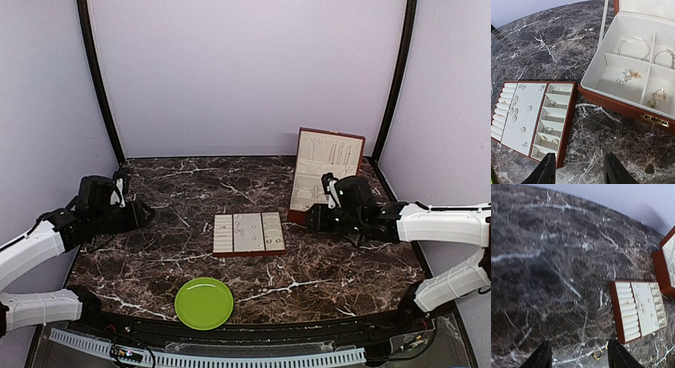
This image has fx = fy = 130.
**Please report the distance between the lens and the tray seen at (615, 310).**
The estimated depth of the tray seen at (615, 310) from the camera is 29.9 cm.

**Please report the distance between the lens and point (523, 336).**
The distance from the camera to point (523, 336) is 20.0 cm.

**Need the closer of point (558, 302) and point (621, 243) to the camera.**
Of point (558, 302) and point (621, 243), the lower depth value goes to point (558, 302).

